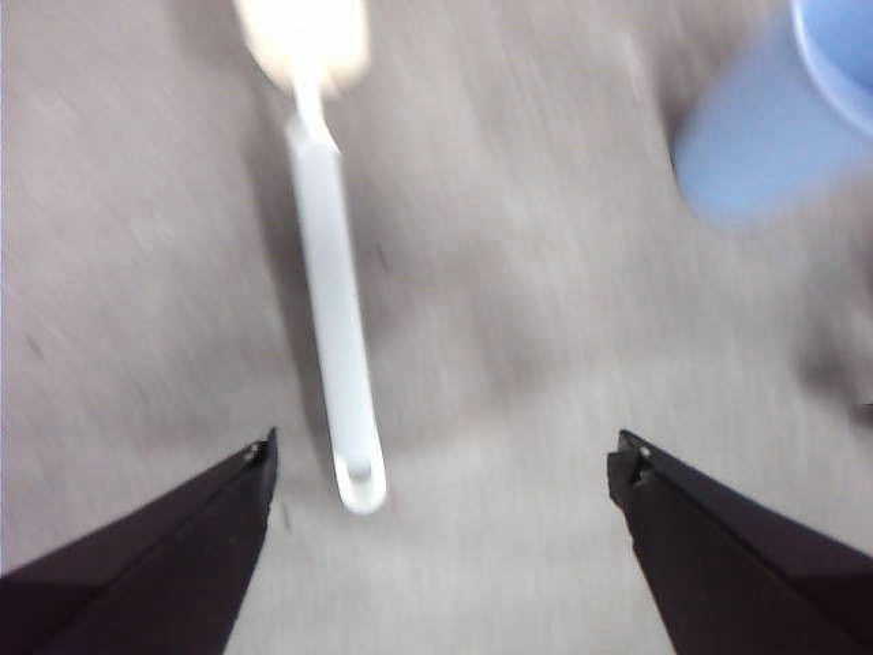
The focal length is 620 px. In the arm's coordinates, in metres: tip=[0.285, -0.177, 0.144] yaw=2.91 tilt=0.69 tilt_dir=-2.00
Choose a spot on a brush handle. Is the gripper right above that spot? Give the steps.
Brush handle: at (317, 169)
Where the gripper would land: (396, 490)
Error right in the picture ≈ -0.039 m
Error up in the picture ≈ 0.132 m
Picture right, in the arm's axes = (cos(yaw), sin(yaw)) = (cos(2.91), sin(2.91)) = (-0.973, 0.230)
Picture up, in the arm's axes = (-sin(yaw), cos(yaw)) = (-0.230, -0.973)
Move = error right × picture right + error up × picture up = -0.039 × (-0.973, 0.230) + 0.132 × (-0.230, -0.973) = (0.008, -0.137) m
Target = tip + move = (0.285, -0.177) + (0.008, -0.137) = (0.293, -0.314) m
Distance to move = √(0.008² + (-0.137)²) = 0.137 m
Lined up (within 0.02 m)? 0.137 ≥ 0.02, so no
